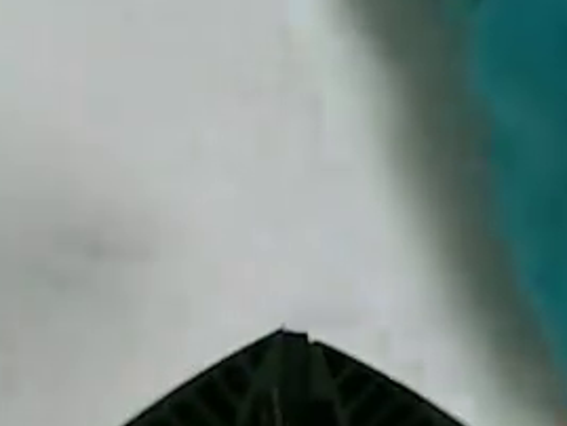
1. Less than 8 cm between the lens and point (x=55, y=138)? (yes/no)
no
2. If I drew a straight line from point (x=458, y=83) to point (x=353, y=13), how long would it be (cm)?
~2.2 cm
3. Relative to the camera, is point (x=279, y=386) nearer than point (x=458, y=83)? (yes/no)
yes
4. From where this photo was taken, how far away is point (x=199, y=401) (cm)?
About 11.6 cm.
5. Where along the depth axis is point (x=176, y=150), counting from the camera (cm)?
Maybe 17.2 cm.
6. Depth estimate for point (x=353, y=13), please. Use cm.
16.3 cm from the camera.
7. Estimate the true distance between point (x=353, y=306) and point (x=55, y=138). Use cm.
Straight line: 6.2 cm.
